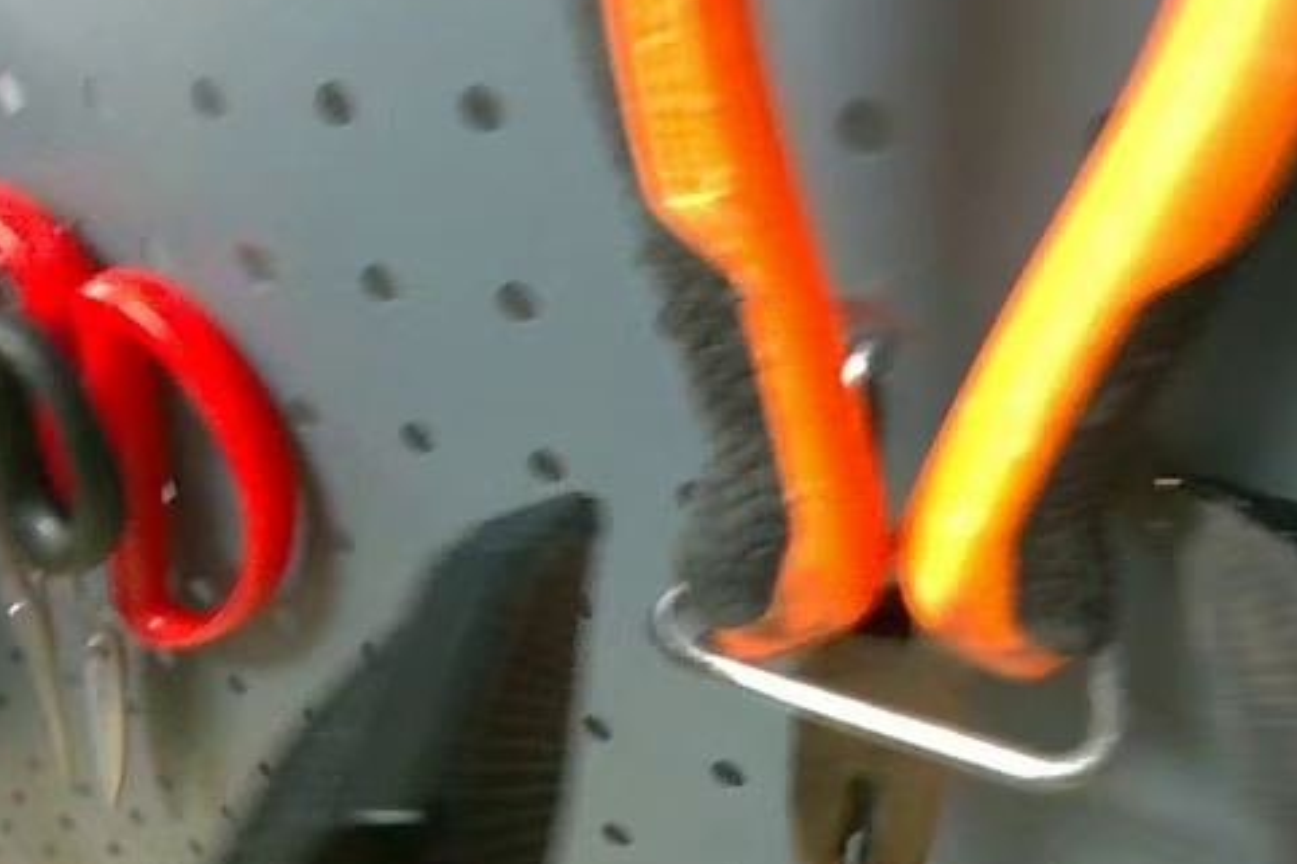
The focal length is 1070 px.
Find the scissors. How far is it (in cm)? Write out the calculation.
Position in the image: (130, 335)
Edge pixels: (61, 223), (222, 634)
Size in pixels = √((222 − 61)² + (634 − 223)²) = 441 px
True size ≈ 7.4 cm
Distance = focal length × true size ÷ size in pixels = 1070 × 7.4 ÷ 441 = 18.0 cm
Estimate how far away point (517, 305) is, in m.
0.138
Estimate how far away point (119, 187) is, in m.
0.161
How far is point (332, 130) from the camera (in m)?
0.137
